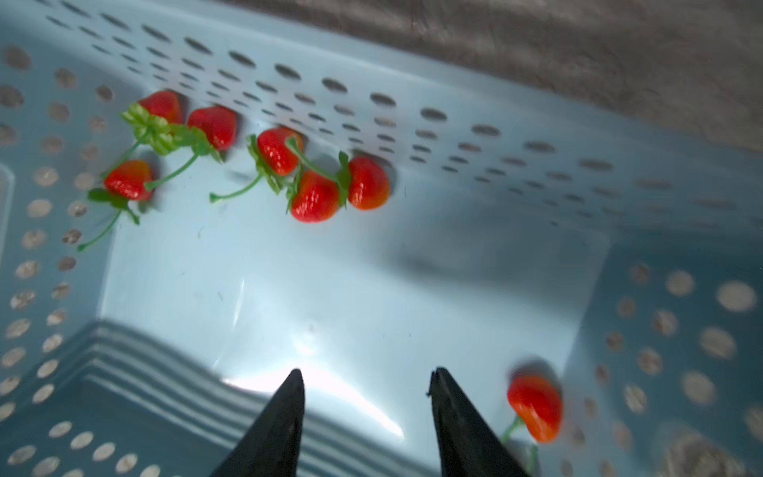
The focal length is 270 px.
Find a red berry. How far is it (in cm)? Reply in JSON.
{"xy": [316, 197], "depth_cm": 13.7}
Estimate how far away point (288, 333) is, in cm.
15.6
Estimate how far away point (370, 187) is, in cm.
13.5
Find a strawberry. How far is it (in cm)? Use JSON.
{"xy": [369, 184], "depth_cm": 13.5}
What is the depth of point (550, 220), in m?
0.136
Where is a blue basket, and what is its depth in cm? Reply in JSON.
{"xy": [562, 237], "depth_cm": 13.7}
